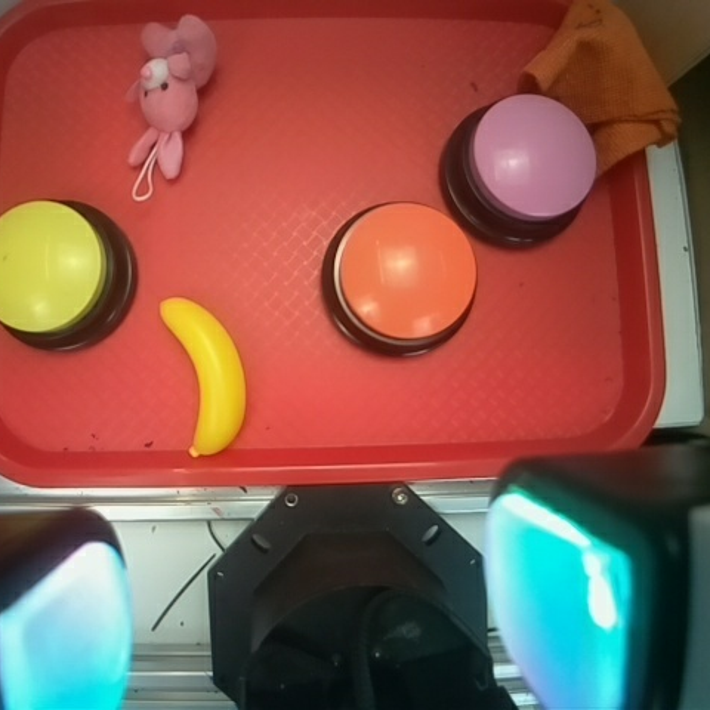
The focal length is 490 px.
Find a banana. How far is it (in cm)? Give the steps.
Pixel: (212, 374)
Edges: (193, 302), (224, 446)
Span in pixels = sqrt((224 - 193)**2 + (446 - 302)**2) = 147 px
Actual span ~ 8.2 cm
Distance from the camera = focal length * actual span / span in pixels = 490 * 8.2 / 147 = 27.3 cm
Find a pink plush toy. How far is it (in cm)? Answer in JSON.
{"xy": [169, 89], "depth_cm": 26.5}
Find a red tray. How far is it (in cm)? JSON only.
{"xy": [306, 429], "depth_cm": 28.0}
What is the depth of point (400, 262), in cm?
25.2
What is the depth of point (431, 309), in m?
0.25
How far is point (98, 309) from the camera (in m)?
0.26
